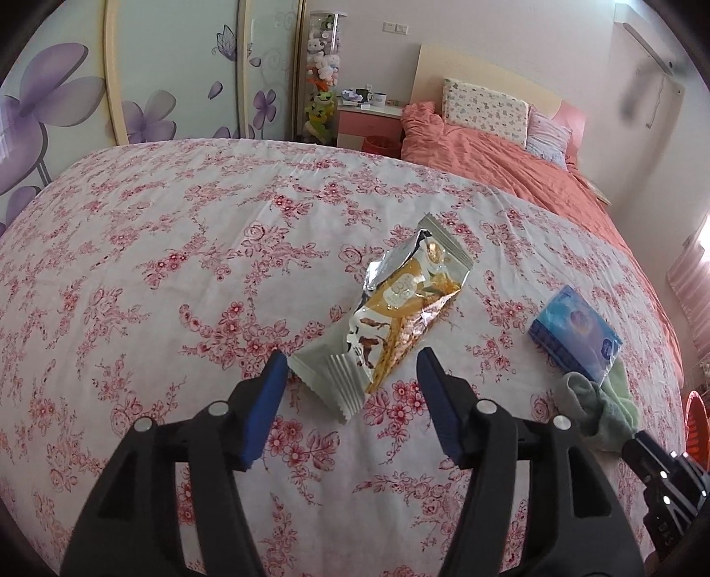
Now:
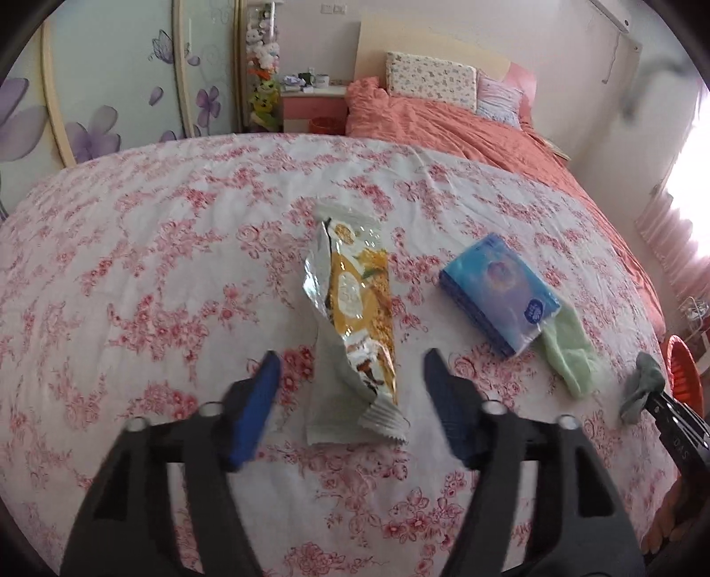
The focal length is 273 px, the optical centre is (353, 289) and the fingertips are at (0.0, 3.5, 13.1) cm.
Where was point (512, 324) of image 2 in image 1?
[594, 360]
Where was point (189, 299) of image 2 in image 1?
[289, 316]
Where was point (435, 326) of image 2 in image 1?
[521, 369]
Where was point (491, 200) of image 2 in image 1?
[559, 250]
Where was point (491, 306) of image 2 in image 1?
[576, 347]
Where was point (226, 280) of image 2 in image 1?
[332, 302]
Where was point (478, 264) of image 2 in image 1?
[562, 313]
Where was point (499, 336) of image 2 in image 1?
[583, 373]
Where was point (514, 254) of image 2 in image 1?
[586, 303]
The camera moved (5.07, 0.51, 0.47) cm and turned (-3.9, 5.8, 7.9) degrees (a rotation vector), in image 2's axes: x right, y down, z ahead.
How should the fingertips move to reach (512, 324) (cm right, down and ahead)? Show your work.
In image 1: (594, 360)
Lens distortion: too large to triangulate
Depth: about 13.9 cm
Right of the camera: about 9.3 cm
Down from the camera: about 2.0 cm
Offset = (right, down, depth) - fingertips = (9.3, 2.0, 13.9) - (0.0, 3.5, 13.1) = (9.3, -1.5, 0.8) cm
Would the fingertips close on that exact spot? no
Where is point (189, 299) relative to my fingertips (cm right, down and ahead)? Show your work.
In image 1: (289, 316)
Lens distortion: too large to triangulate
Depth: about 14.7 cm
Right of the camera: about -10.1 cm
Down from the camera: about 0.6 cm
Offset = (right, down, depth) - fingertips = (-10.1, 0.6, 14.7) - (0.0, 3.5, 13.1) = (-10.1, -2.9, 1.6) cm
Would the fingertips close on that exact spot? no
